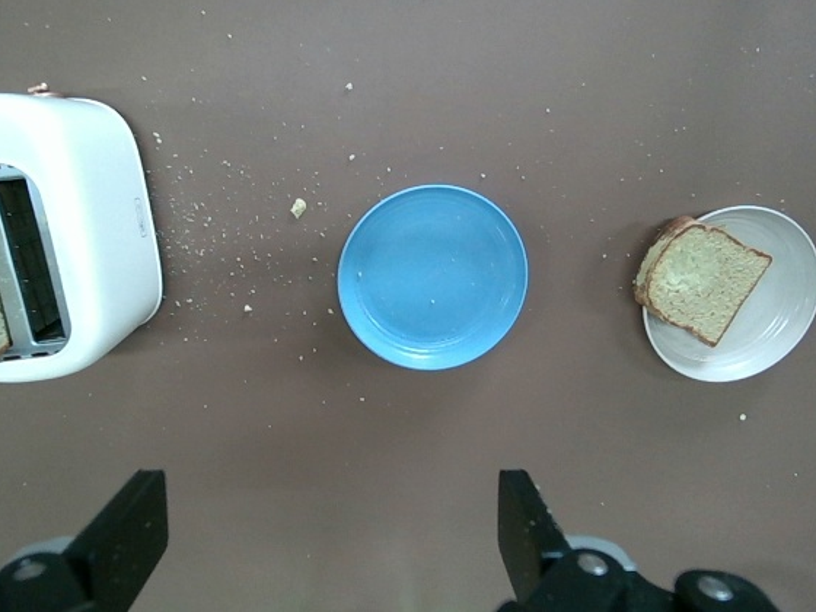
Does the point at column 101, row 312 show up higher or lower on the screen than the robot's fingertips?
higher
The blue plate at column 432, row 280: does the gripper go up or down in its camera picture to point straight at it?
up
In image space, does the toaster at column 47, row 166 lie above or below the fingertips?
above
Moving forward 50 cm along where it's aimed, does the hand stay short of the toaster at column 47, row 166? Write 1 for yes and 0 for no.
0
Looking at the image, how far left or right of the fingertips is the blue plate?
right 7.5 cm
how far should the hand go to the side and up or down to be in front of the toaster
left 22.7 cm and up 11.5 cm
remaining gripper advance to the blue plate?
44.0 cm
